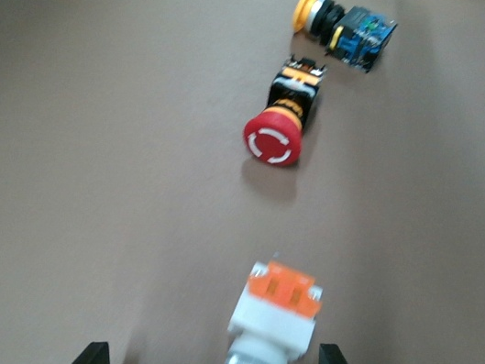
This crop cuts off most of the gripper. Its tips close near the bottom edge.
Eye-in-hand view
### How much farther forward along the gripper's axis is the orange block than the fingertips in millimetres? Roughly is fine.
14

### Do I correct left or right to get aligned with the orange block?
right

